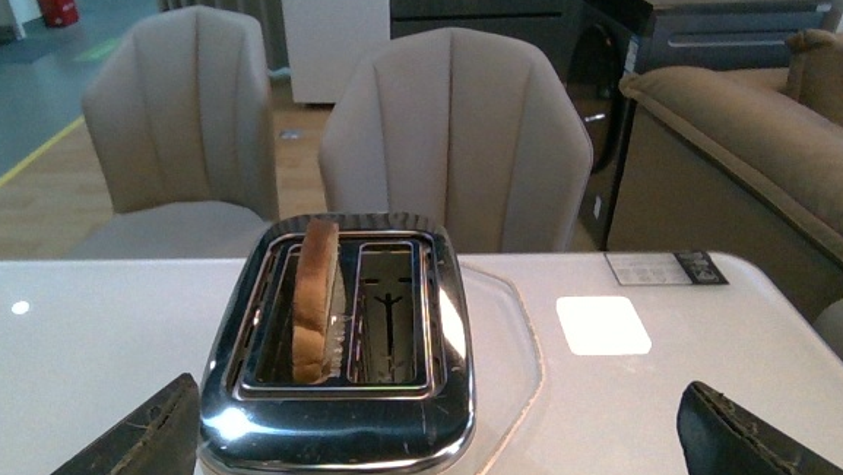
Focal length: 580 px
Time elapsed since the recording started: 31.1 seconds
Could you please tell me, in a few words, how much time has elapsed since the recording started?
31.1 seconds
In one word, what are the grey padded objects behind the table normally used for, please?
Sitting
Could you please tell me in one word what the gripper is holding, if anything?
Nothing
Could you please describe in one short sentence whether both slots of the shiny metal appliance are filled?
The left slot holds a slice of bread, while the right slot is empty.
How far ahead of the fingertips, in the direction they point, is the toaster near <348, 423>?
Roughly 13.6 cm ahead of the tips.
